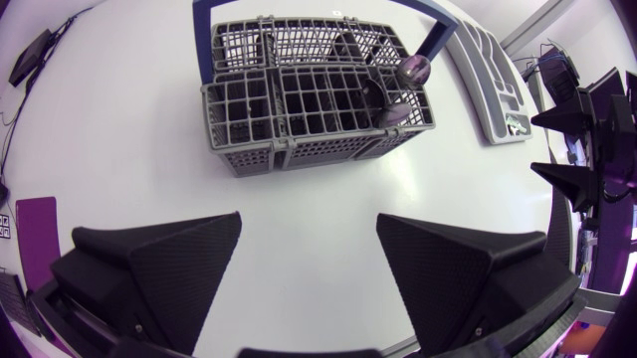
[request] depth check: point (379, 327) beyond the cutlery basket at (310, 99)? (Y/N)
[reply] Y.
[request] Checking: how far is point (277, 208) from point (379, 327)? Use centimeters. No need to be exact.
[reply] 23 cm.
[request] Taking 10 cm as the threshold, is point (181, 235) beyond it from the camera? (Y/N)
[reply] N.
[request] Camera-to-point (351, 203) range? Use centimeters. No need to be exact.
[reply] 29 cm.
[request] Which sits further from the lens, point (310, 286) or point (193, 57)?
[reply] Point (193, 57).
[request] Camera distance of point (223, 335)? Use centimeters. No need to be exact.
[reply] 22 cm.
